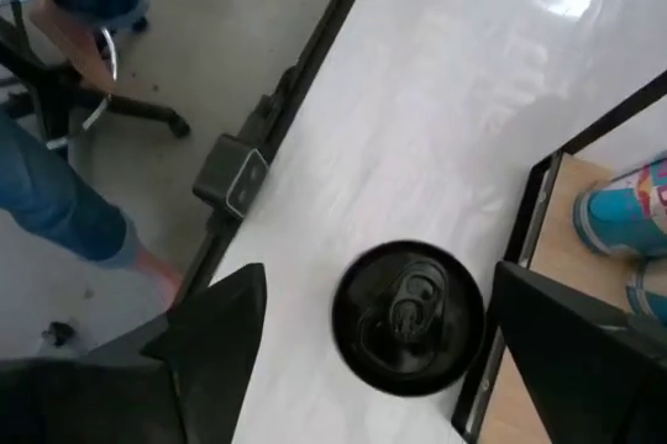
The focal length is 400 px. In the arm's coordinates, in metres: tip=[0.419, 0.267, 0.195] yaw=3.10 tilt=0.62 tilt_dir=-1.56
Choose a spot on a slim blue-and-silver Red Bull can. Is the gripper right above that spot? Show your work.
Slim blue-and-silver Red Bull can: at (639, 216)
Spot straight below the gripper: (378, 298)
Gap right in the image ≈ 0.135 m
Gap up in the image ≈ 0.045 m
Image right, in the arm's axes = (cos(yaw), sin(yaw)) = (cos(3.10), sin(3.10)) = (-0.999, 0.042)
Image up, in the arm's axes = (-sin(yaw), cos(yaw)) = (-0.042, -0.999)
Move = gap right × image right + gap up × image up = 0.135 × (-0.999, 0.042) + 0.045 × (-0.042, -0.999) = (-0.137, -0.039) m
New position = tip + move = (0.419, 0.267) + (-0.137, -0.039) = (0.282, 0.228) m
Distance to move = √((-0.137)² + (-0.039)²) = 0.142 m
Lined up (within 0.02 m)? 0.142 ≥ 0.02, so no
